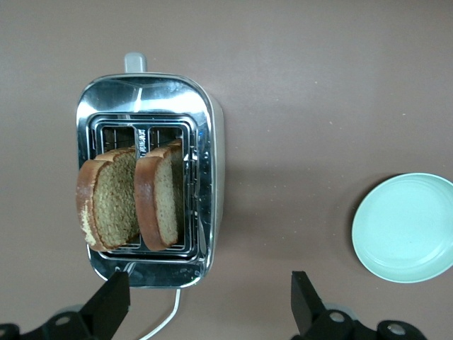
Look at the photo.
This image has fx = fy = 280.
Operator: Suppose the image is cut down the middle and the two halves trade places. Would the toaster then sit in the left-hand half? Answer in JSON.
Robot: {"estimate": "no"}
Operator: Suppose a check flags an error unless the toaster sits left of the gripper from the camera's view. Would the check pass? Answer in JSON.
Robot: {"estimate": "yes"}
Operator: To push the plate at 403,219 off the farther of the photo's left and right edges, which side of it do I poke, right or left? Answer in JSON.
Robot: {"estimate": "right"}
